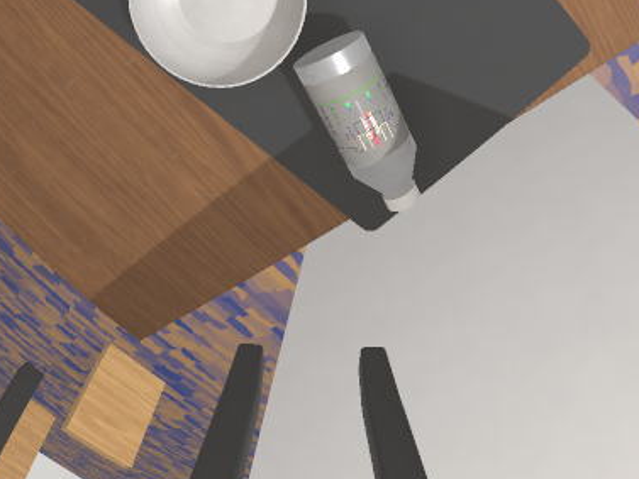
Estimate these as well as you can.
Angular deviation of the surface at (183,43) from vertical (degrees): 49
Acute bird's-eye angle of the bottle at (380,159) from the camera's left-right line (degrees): 62
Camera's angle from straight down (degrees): 40
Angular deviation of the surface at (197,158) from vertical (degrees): 90
